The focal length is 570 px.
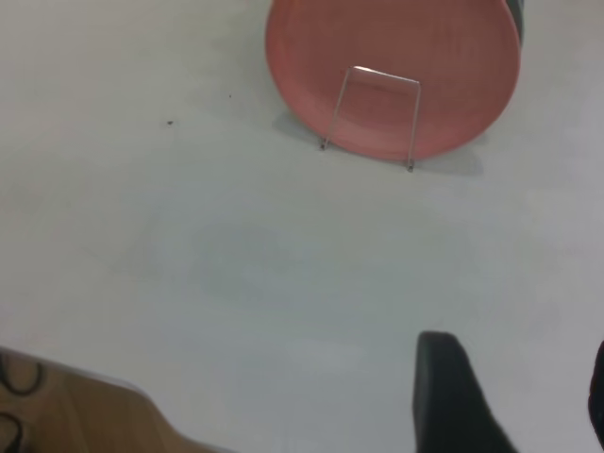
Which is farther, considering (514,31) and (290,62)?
(290,62)

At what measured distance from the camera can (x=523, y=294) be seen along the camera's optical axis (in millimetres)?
476

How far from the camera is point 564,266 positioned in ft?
1.611

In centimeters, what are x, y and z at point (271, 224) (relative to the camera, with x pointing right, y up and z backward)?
(-2.2, 0.6, -50.1)

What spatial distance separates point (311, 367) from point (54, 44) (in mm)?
432

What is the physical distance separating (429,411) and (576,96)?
591 millimetres

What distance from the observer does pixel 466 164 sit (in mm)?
544

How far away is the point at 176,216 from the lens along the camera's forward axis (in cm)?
50.1

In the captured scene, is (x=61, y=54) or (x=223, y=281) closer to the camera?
(x=223, y=281)

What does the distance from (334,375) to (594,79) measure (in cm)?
42.8

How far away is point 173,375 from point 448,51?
0.344 meters

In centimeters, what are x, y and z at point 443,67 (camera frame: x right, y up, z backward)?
(12.5, 14.1, -49.5)

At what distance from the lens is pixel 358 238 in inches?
19.57

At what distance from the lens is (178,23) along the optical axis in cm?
62.8

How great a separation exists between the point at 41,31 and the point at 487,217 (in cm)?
49.3

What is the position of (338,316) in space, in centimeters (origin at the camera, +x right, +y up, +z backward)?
(3.3, -6.8, -45.9)

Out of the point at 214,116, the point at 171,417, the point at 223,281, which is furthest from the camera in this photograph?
the point at 214,116

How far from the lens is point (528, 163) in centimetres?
54.7

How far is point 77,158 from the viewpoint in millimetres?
530

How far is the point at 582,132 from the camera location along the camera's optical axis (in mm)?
570

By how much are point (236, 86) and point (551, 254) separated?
33.7cm

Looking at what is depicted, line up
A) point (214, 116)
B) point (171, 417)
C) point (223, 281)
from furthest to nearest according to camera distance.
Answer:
point (214, 116) > point (223, 281) > point (171, 417)

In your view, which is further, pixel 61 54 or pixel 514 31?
pixel 61 54
